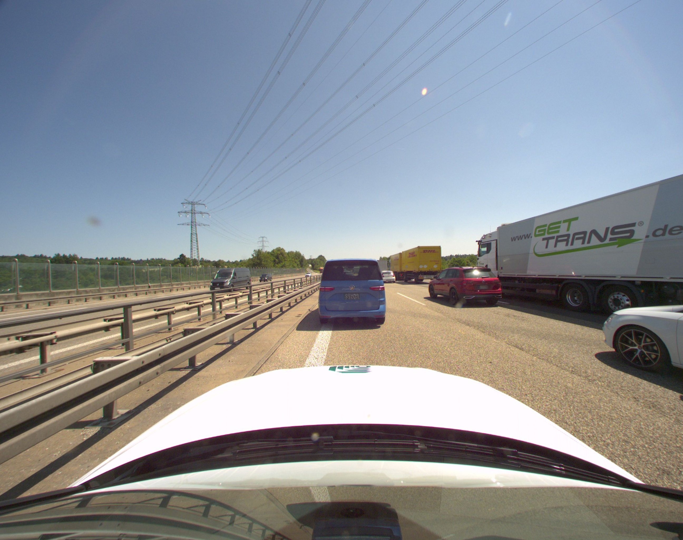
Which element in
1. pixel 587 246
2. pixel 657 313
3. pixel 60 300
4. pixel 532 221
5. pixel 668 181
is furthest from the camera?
pixel 60 300

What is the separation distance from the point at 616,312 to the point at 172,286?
4174cm

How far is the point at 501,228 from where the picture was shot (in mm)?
12834

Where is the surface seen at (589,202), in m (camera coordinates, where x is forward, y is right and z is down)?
(8.19, 7.81, -2.10)

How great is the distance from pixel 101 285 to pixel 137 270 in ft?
15.1

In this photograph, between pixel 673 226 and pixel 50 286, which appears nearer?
pixel 673 226

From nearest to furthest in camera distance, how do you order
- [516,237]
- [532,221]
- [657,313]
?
[657,313] → [532,221] → [516,237]

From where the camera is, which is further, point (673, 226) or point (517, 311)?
point (517, 311)

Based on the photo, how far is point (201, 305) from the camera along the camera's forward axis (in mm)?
8049

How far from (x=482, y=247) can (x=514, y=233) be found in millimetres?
2928

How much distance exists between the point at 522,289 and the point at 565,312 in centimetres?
341

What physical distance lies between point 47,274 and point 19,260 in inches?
85.2

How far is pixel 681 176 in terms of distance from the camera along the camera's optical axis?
5.95 meters

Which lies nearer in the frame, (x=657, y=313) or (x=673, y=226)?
(x=657, y=313)

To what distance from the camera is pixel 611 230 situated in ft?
24.9

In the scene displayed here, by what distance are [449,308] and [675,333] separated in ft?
22.0

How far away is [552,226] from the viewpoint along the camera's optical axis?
31.5 ft

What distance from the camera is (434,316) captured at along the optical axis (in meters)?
8.26

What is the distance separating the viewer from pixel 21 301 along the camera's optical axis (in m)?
17.6

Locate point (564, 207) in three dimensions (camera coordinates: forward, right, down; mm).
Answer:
(9084, 7755, -2119)

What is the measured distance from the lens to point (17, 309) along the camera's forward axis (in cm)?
1808

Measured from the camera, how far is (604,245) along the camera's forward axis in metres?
7.79

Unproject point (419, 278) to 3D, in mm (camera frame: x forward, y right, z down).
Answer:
(27773, 7945, 1098)
